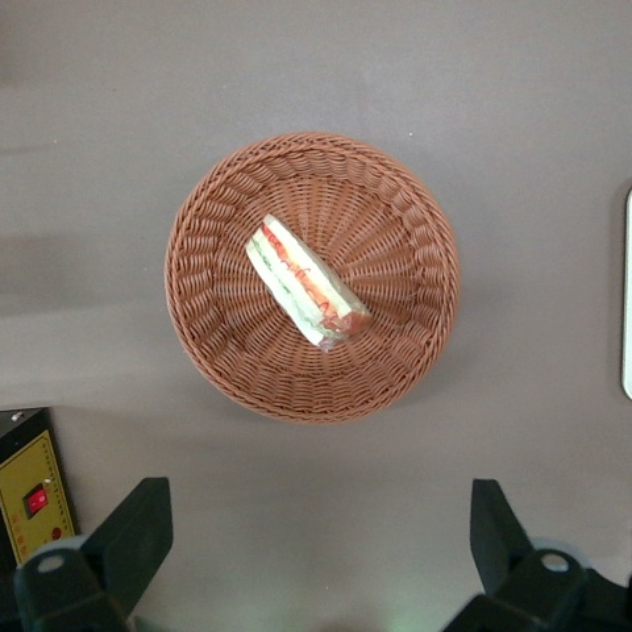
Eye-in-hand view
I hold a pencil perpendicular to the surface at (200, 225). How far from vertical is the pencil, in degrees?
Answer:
57 degrees.
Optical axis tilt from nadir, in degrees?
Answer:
14 degrees.
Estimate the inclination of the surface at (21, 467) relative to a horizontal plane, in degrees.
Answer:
89 degrees.
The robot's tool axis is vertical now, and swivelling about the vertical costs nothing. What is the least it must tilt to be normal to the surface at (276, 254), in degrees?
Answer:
42 degrees.
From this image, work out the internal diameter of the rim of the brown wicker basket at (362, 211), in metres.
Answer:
0.275 metres.
